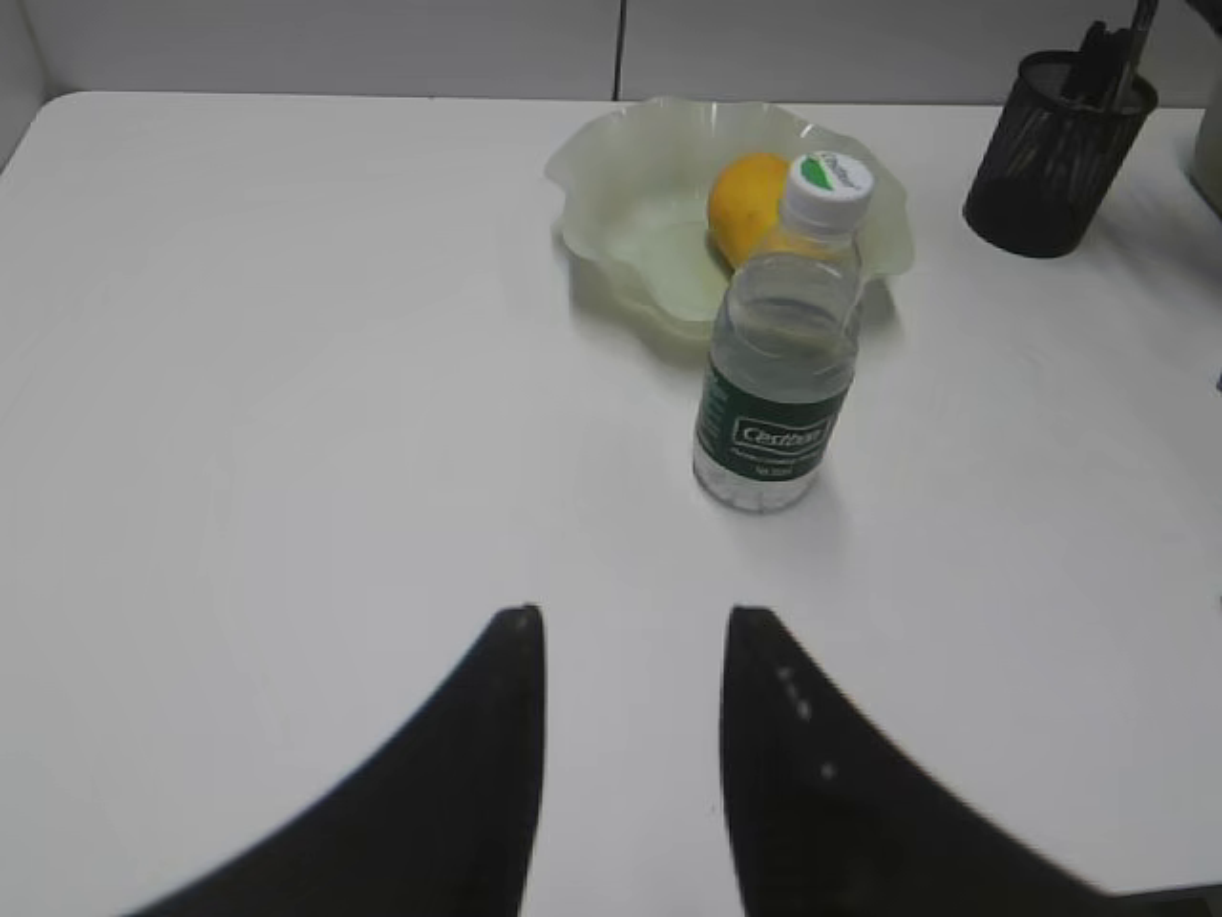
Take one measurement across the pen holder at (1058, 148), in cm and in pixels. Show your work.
Physical span ≈ 7.4 cm
Opposite edges: (995, 132), (1112, 179)
Span in pixels = √((1112 - 995)² + (179 - 132)²) = 126 px
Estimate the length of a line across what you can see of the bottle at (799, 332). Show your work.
Physical span ≈ 5.7 cm
Opposite edges: (718, 318), (857, 343)
Span in pixels = √((857 - 718)² + (343 - 318)²) = 141 px
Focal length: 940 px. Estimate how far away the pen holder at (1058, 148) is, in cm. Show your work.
Depth = focal length × physical span / span in pixels = 940 × 7.4 / 126 = 55.2 cm
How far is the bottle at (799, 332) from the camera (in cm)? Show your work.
Depth = focal length × physical span / span in pixels = 940 × 5.7 / 141 = 38.0 cm
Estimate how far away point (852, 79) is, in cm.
72.0
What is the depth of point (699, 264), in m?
0.57
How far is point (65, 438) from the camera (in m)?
0.45
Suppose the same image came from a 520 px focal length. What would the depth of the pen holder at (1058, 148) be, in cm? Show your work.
Depth = focal length × physical span / span in pixels = 520 × 7.4 / 126 = 30.5 cm
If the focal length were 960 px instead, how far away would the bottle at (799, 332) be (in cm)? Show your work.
Depth = focal length × physical span / span in pixels = 960 × 5.7 / 141 = 38.8 cm
